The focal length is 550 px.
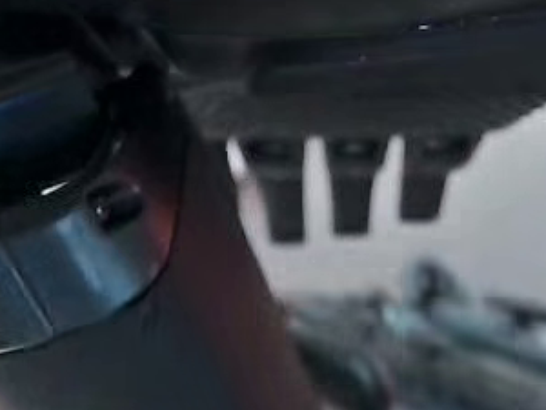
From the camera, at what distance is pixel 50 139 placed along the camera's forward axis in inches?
2.25

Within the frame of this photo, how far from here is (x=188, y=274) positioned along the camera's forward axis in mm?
60

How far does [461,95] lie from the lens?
0.226ft

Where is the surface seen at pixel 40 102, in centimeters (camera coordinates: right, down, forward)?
(-2.2, -0.9, 5.5)

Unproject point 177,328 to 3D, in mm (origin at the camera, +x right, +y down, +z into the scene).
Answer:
(-11, 14, 59)

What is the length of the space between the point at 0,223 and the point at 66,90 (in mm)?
14

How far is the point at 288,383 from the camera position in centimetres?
7.0

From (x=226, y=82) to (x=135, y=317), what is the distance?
30 mm

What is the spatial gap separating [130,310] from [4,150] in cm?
2.0

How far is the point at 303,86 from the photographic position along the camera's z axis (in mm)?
71

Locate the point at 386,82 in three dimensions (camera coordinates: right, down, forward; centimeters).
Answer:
(1.3, -1.4, 6.8)

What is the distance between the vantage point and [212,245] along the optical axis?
64 mm

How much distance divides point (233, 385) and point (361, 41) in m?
0.040

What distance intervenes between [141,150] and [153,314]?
0.056 ft

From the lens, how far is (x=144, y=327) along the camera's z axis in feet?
0.188

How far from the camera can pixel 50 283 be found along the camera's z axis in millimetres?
54

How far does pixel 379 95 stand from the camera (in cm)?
7.1
